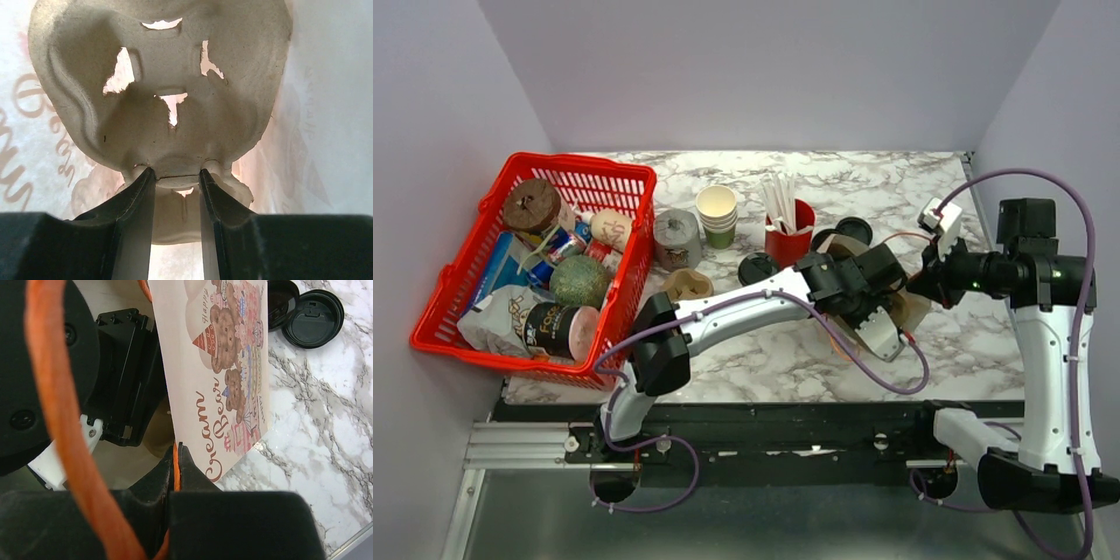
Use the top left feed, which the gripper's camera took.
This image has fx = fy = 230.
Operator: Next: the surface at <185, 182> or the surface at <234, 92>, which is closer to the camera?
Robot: It's the surface at <234, 92>.
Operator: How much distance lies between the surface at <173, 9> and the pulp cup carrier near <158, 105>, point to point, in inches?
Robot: My estimate is 2.5 inches.
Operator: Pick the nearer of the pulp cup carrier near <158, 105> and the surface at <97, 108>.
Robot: The surface at <97, 108> sits closer.
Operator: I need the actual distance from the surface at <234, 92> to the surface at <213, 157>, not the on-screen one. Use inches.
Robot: ~1.7 inches
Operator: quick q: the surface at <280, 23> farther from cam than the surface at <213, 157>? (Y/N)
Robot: N
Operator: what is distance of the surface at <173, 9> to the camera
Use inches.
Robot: Depth: 3.6 inches.
